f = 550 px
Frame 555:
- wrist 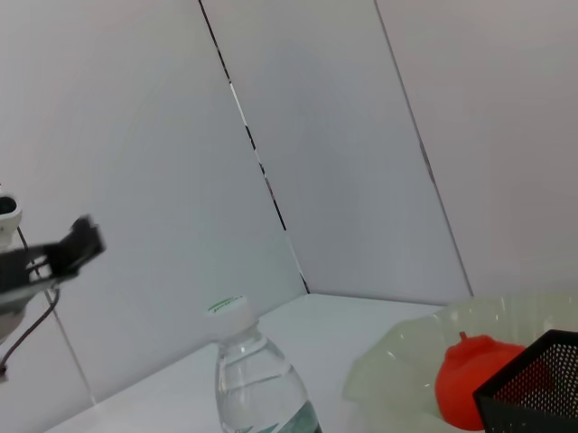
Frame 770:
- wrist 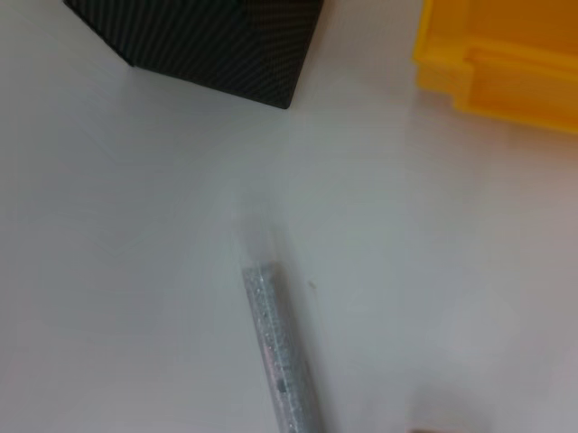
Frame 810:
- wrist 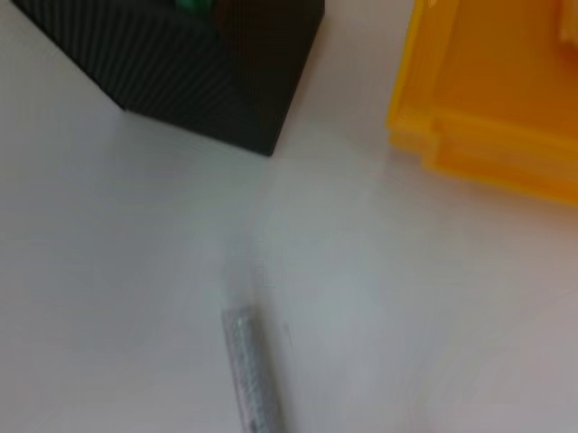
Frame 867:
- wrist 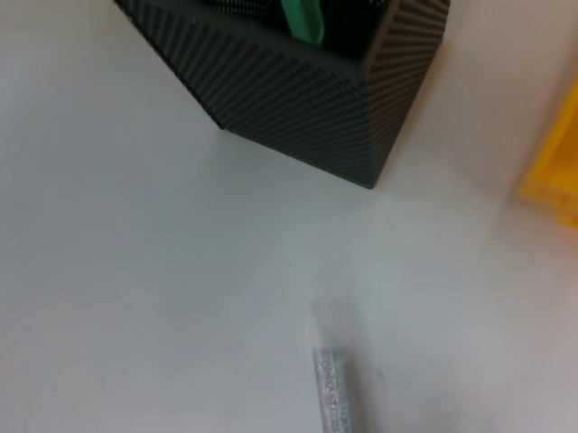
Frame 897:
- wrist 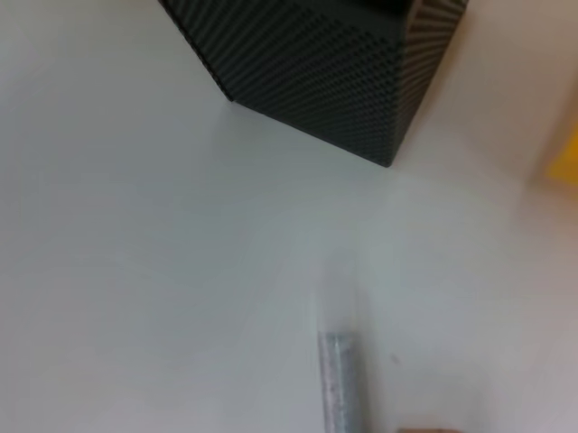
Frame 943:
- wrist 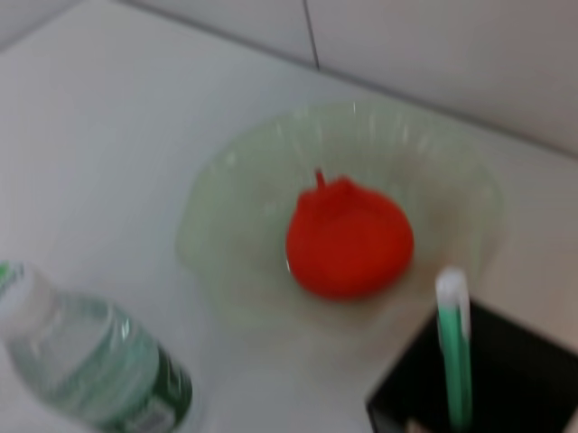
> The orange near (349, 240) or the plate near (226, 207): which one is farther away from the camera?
the plate
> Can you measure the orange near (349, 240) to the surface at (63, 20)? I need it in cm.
about 54.2 centimeters
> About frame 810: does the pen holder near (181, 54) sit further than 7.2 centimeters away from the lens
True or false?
true
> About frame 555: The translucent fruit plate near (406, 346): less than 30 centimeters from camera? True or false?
false
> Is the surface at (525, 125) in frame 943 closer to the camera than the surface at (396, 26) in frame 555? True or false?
true
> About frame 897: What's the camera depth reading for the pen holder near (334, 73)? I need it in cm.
about 14.2 centimeters
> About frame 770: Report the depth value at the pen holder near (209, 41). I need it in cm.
about 17.3 centimeters
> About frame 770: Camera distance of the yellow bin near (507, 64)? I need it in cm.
about 14.9 centimeters
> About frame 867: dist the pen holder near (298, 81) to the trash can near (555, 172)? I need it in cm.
about 7.2 centimeters
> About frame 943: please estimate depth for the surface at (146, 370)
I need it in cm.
about 26.9 centimeters
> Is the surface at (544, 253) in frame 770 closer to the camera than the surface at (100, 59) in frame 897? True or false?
true
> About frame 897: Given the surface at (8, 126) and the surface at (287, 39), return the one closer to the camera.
the surface at (287, 39)
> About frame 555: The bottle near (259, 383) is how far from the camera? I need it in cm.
about 33.7 centimeters
